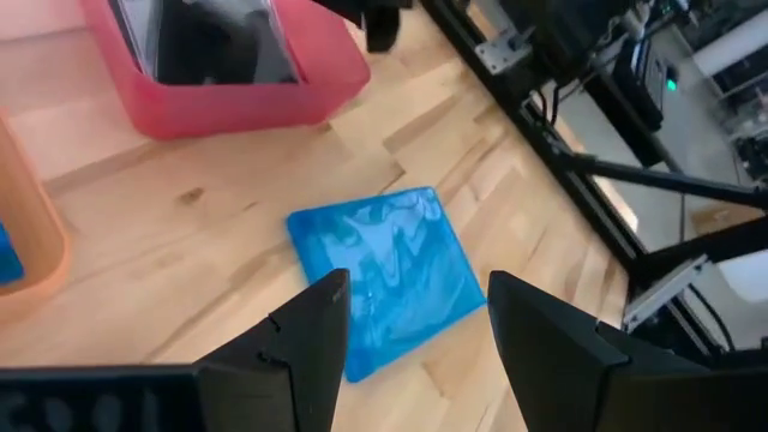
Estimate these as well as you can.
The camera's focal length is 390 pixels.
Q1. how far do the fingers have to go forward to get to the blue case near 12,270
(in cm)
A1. 9.2

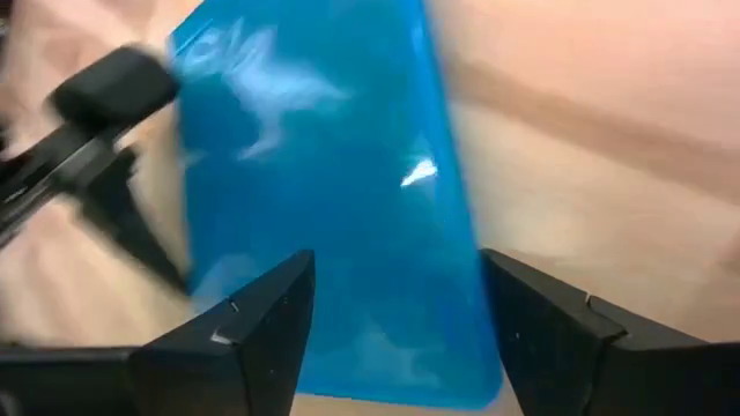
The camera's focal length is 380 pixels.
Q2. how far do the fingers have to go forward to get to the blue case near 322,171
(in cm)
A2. 4.0

